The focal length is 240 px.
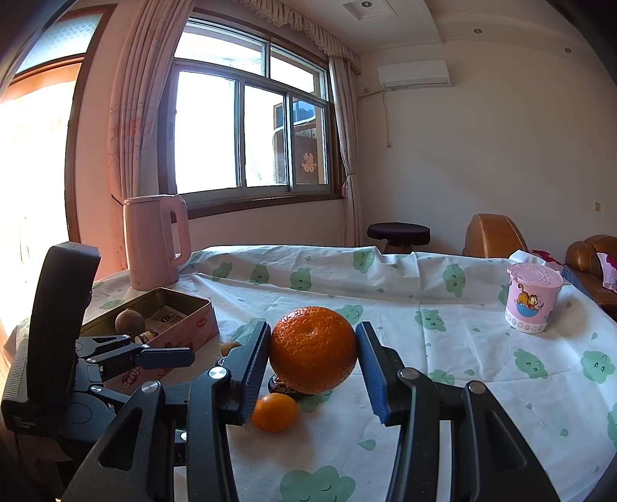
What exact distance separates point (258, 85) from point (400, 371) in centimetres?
203.1

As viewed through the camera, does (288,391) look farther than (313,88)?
No

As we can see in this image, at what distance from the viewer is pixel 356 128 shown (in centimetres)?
215.9

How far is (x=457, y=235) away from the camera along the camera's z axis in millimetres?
2060

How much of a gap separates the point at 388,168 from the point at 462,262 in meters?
2.261

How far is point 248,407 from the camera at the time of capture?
7.1 cm

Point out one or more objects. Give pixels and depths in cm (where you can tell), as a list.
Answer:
- pink kettle [154,241]: 45.2 cm
- pink cartoon cup [532,297]

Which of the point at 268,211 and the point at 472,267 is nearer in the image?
the point at 472,267

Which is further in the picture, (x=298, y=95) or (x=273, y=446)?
(x=298, y=95)

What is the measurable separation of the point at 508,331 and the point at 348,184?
2.255 metres

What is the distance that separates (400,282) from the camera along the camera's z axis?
38.8 cm

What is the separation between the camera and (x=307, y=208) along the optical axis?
2026 mm

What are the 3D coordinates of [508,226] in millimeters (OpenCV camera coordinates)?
(1131, -230, 994)

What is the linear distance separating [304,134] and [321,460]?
233.7 cm

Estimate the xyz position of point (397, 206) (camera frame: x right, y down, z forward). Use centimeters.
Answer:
(92.5, -63.9, 236.2)

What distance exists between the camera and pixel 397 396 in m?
0.068

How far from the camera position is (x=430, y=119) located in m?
1.862

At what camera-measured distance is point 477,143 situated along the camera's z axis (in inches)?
65.24
